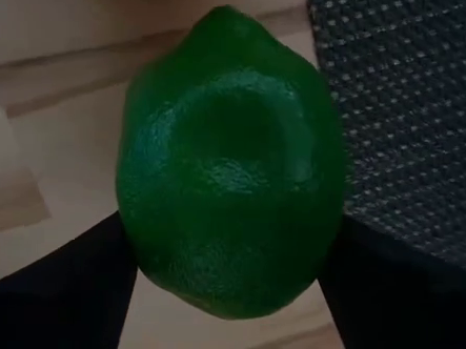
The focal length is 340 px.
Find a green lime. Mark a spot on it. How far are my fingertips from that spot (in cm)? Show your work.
Where the fingertips would meet: pixel (226, 223), depth ~ 11.0 cm
Green lime: pixel (229, 160), depth ~ 7.3 cm
Forward = object depth - fingertip depth = 7.3 - 11.0 = -3.7 cm
Right of the fingertips ~ -0.3 cm
Down from the fingertips ~ -2.0 cm
Total distance = sqrt(forward**2 + right**2 + down**2) = sqrt((-3.7)**2 + (-0.3)**2 + (-2.0)**2) = 4.2 cm
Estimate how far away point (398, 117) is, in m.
0.138
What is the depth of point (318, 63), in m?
0.128
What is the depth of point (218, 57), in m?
0.074
